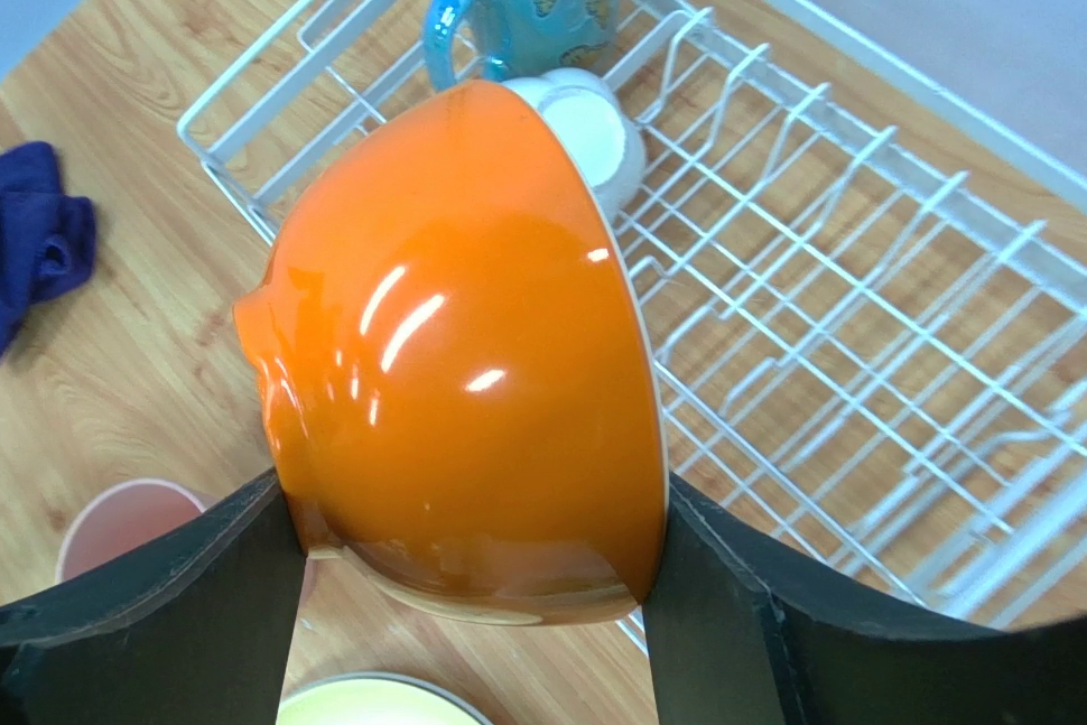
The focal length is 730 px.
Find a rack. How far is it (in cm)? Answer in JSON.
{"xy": [927, 382], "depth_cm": 37.6}
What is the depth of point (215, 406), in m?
0.487
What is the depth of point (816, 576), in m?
0.087
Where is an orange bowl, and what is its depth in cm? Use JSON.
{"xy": [444, 332], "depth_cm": 10.4}
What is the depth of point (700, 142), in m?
0.432
